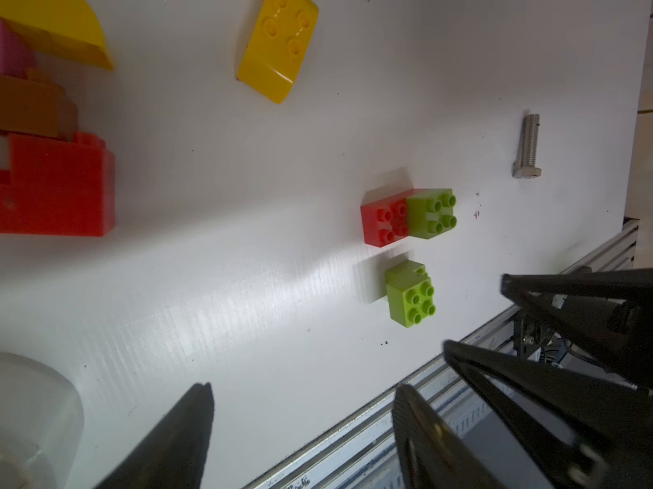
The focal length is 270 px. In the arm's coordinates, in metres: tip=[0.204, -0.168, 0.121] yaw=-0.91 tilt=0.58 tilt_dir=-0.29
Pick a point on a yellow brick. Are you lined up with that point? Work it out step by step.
Yellow brick: pixel (276, 45)
Spot straight below the gripper: (230, 300)
Error right in the image ≈ 0.026 m
Error up in the image ≈ 0.148 m
Image right, in the arm's axes = (cos(yaw), sin(yaw)) = (cos(-0.91), sin(-0.91)) = (0.614, -0.790)
Image up, in the arm's axes = (-sin(yaw), cos(yaw)) = (0.790, 0.614)
Move = error right · image right + error up · image up = 0.026 · (0.614, -0.790) + 0.148 · (0.790, 0.614) = (0.133, 0.070) m
Goal = tip + move = (0.204, -0.168) + (0.133, 0.070) = (0.337, -0.098) m
Length of the move = √(0.133² + 0.070²) = 0.150 m
Lined up (within 0.02 m)? 0.150 ≥ 0.02, so no
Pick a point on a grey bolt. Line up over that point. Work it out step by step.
Grey bolt: pixel (527, 145)
Spot straight below the gripper: (230, 300)
Error right in the image ≈ 0.324 m
Error up in the image ≈ 0.120 m
Image right, in the arm's axes = (cos(yaw), sin(yaw)) = (cos(-0.91), sin(-0.91)) = (0.614, -0.790)
Image up, in the arm's axes = (-sin(yaw), cos(yaw)) = (0.790, 0.614)
Move = error right · image right + error up · image up = 0.324 · (0.614, -0.790) + 0.120 · (0.790, 0.614) = (0.294, -0.182) m
Goal = tip + move = (0.204, -0.168) + (0.294, -0.182) = (0.498, -0.350) m
Length of the move = √(0.294² + (-0.182)²) = 0.346 m
Lined up before moving (within 0.02 m)? 0.346 ≥ 0.02, so no
